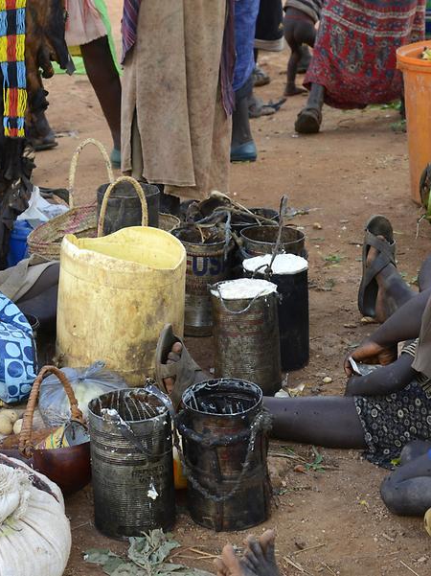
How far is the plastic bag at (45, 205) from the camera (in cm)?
488.7
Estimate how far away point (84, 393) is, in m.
3.379
